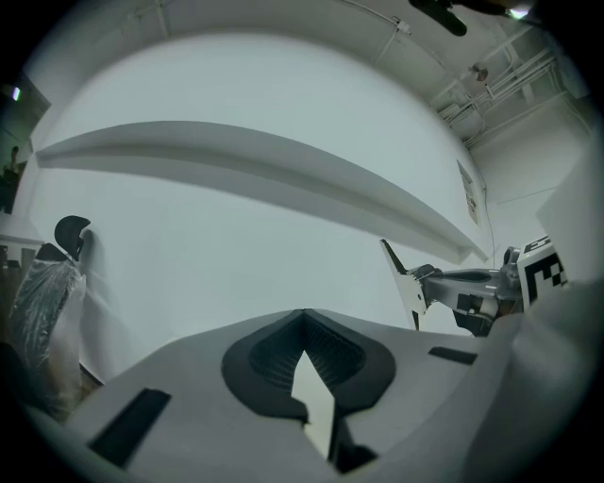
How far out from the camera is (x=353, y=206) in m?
0.590

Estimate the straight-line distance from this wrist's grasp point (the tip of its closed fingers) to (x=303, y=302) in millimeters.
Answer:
425

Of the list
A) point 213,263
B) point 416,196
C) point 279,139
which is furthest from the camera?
point 416,196

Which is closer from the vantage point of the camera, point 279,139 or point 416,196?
point 279,139

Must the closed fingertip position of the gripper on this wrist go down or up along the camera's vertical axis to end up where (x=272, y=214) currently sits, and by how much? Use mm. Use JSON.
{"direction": "up", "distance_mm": 146}

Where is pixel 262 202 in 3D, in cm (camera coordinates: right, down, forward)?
(-14.5, -13.7, 49.7)

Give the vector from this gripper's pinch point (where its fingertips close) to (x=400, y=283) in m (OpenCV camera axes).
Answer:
(0.140, 0.012, 0.077)

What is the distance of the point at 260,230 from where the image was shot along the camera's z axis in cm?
48.6

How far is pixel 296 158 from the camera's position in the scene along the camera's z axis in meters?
0.457

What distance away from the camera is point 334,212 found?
56.3 cm

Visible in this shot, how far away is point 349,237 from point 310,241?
0.172 metres

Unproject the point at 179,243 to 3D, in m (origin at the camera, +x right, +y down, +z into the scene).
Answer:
(-0.432, 0.013, 0.410)

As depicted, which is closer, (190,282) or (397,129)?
(190,282)

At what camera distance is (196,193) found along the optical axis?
0.440m

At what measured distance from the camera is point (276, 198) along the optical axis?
0.510 metres

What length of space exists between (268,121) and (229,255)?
1.486ft

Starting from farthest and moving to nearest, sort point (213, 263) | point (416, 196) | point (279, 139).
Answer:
point (416, 196) → point (213, 263) → point (279, 139)

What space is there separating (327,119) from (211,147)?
44.8 cm

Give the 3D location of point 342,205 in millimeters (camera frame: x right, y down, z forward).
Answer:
(164, -147, 576)

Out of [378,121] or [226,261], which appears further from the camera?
[378,121]

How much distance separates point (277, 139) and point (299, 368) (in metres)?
0.767

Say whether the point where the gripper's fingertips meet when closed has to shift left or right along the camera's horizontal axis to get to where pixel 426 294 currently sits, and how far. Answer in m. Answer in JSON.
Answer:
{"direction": "right", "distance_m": 0.163}

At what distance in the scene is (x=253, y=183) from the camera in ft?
1.626

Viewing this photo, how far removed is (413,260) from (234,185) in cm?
93.1

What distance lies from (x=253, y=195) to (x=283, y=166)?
0.542 feet

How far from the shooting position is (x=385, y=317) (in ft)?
1.912

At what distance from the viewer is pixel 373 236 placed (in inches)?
23.66
